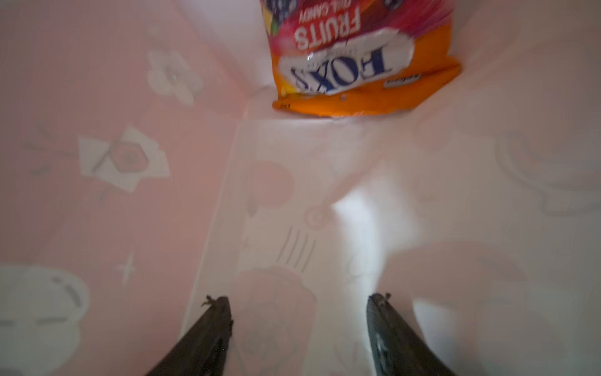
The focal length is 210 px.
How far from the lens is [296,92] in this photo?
0.537 ft

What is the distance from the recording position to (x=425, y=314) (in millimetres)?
105

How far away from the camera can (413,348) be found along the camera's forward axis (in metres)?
0.063

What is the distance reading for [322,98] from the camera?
0.518 feet

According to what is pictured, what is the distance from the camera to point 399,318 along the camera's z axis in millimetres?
76

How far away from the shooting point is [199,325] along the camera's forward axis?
7.4 cm

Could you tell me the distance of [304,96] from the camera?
16.3 cm

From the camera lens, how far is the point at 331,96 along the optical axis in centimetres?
15.5

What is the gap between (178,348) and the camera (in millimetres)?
64
